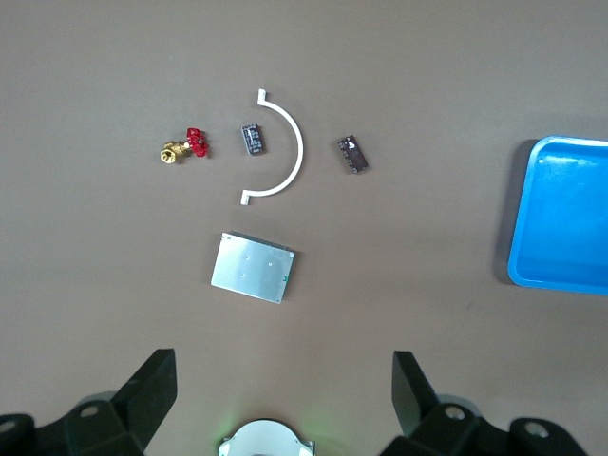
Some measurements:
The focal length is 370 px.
For the red valve to end up horizontally centred in the image, which way sideways does it need to move? Format: JSON
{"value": "right"}
Is the silver box near (252, 265) too wide for the jaws at an opening of 190 mm? Format: JSON
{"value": false}
In the wrist camera's frame, what's the left/right, up/down and forward/back translation from the red valve near (197, 142) to the silver box near (252, 265)? In mm, please. No need to be exact. Positive means left and up and forward. Format: JSON
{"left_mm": -86, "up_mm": -209, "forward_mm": 41}
